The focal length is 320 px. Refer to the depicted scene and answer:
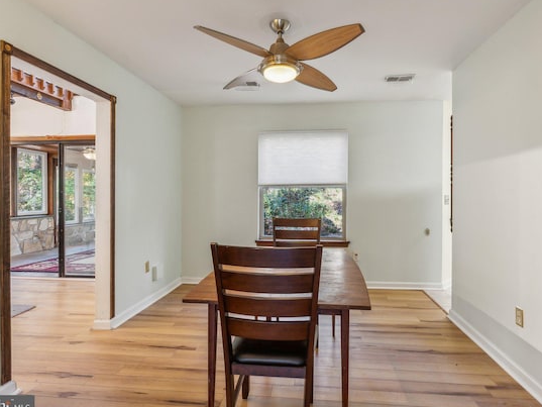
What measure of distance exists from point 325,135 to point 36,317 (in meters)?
3.77

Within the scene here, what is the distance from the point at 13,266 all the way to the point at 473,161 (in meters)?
6.76

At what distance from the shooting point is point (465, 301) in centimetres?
283

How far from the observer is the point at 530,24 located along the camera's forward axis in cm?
195

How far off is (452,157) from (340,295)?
92.6 inches

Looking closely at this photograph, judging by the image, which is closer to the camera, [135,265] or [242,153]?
[135,265]

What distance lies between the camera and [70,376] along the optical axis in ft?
7.38

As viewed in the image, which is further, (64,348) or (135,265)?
(135,265)

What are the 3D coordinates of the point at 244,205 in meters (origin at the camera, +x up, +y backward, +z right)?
(-0.03, -4.37, -0.35)

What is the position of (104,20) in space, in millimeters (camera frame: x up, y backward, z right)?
(1301, -2332, -1180)

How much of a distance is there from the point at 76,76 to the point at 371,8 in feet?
7.43

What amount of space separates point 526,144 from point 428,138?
2102 millimetres

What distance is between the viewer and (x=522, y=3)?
1.97m

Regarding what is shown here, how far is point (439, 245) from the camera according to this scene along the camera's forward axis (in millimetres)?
4015

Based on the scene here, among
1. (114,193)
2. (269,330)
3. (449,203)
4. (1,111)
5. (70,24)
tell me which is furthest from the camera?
(449,203)

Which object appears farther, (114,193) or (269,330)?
(114,193)

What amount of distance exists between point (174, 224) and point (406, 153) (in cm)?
318

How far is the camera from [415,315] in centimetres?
318

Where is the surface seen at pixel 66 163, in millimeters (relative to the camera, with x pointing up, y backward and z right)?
(606, -4944, -3055)

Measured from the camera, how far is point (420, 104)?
4.02 m

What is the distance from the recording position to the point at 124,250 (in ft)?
10.5

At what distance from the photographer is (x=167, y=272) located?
4103 millimetres

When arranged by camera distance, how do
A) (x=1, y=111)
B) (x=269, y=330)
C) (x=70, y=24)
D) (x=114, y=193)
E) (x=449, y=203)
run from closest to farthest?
(x=269, y=330)
(x=1, y=111)
(x=70, y=24)
(x=114, y=193)
(x=449, y=203)
